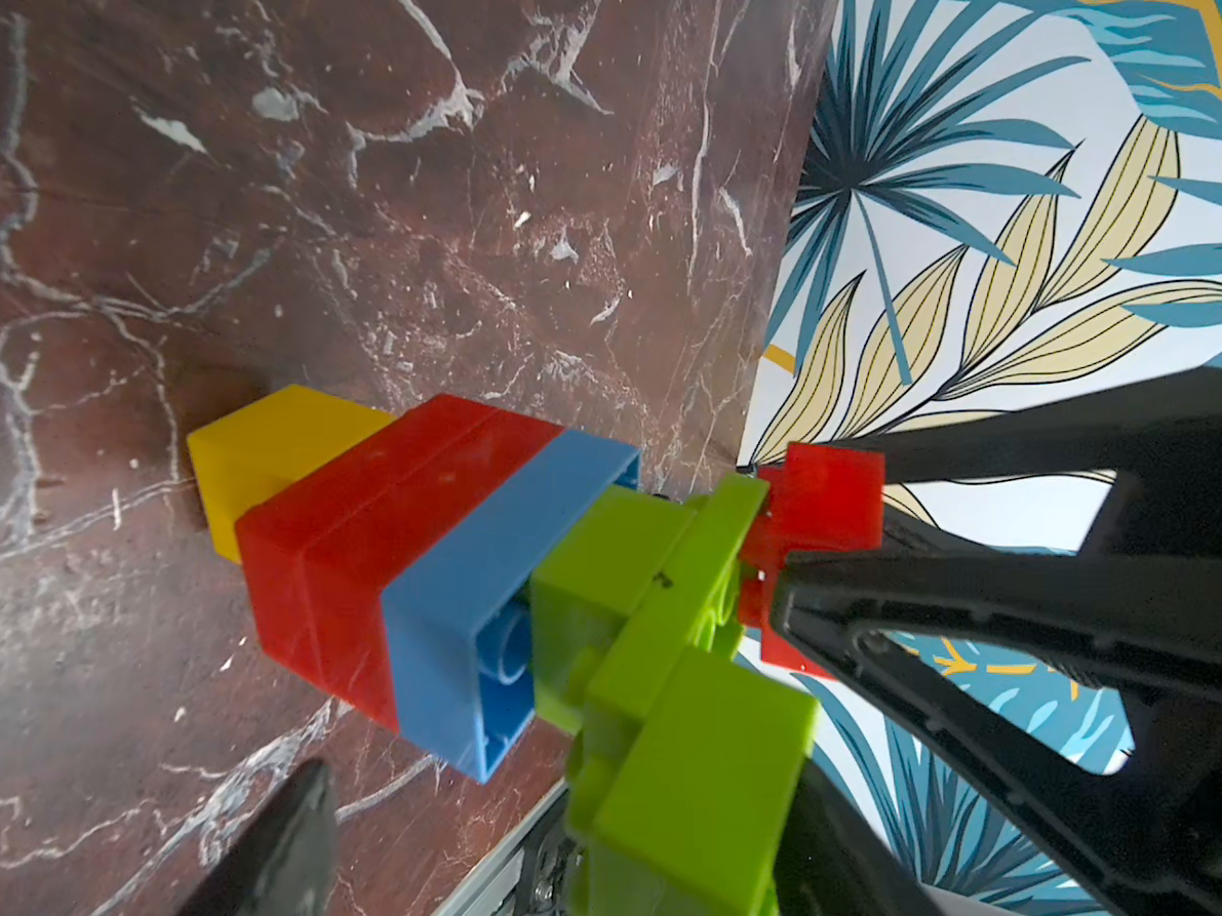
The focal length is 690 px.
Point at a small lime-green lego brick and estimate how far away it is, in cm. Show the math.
Location: (679, 838)
Edge pixels: (593, 815), (775, 854)
Span in pixels = √((775 - 593)² + (854 - 815)²) = 186 px
Actual span ≈ 2.1 cm
Depth = focal length × actual span / span in pixels = 690 × 2.1 / 186 = 7.8 cm
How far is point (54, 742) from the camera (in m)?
0.15
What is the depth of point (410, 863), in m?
0.31
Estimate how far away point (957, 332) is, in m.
0.68
